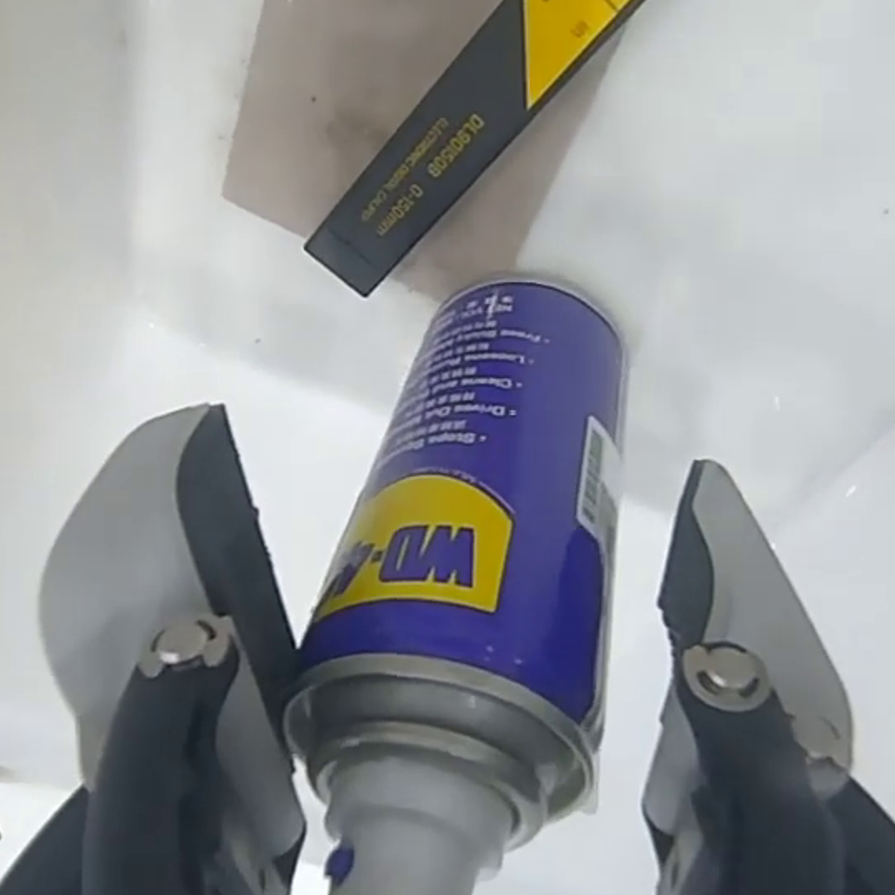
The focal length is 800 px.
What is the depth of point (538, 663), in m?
0.102
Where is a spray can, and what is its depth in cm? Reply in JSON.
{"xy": [444, 719], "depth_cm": 9.8}
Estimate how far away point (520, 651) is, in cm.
10.2
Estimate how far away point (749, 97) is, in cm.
13.1
